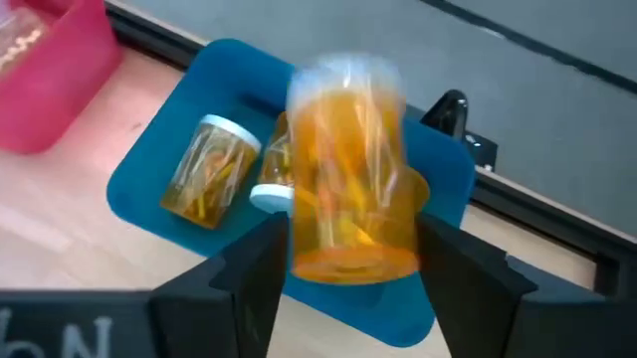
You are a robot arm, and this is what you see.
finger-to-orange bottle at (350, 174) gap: 25 mm
